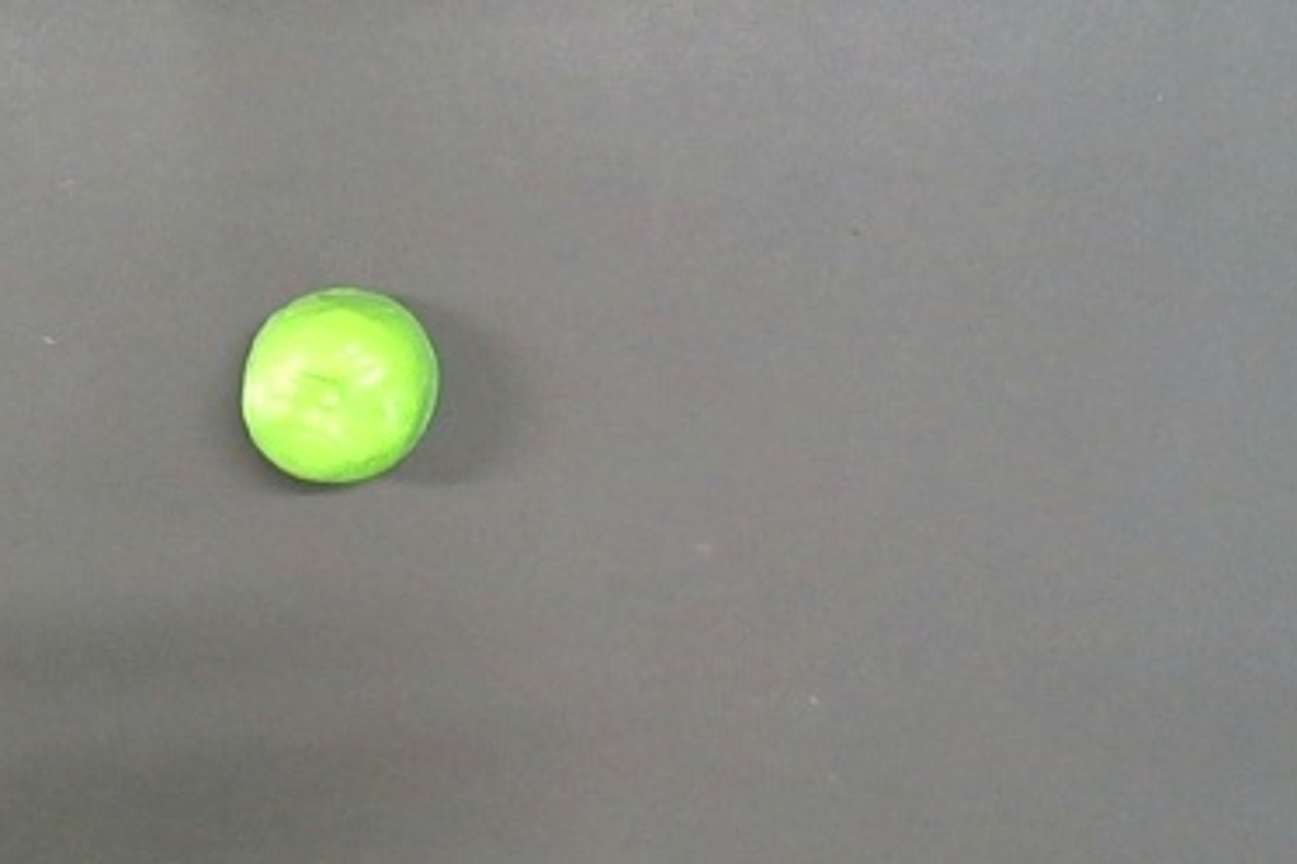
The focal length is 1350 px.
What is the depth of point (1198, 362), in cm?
56.6
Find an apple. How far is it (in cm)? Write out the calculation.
Location: (341, 386)
Opposite edges: (241, 386), (438, 386)
Apparent size = 438 - 241 = 197 px
Physical size ≈ 7.5 cm
Depth = focal length × physical size / apparent size = 1350 × 7.5 / 197 = 51.4 cm
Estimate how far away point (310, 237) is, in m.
0.553
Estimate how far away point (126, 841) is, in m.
0.607
